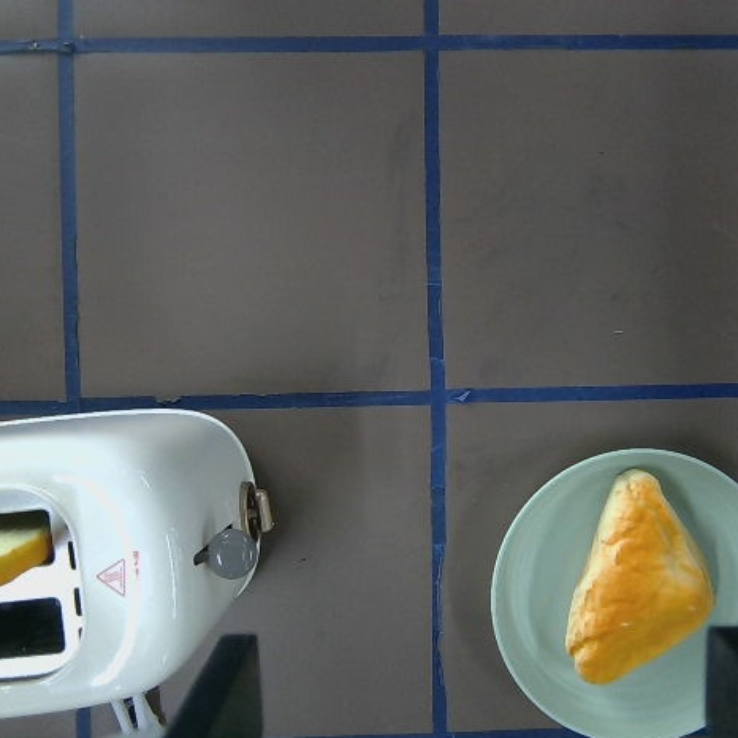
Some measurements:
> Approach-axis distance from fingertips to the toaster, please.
18.2 cm.
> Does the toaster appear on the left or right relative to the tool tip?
Left.
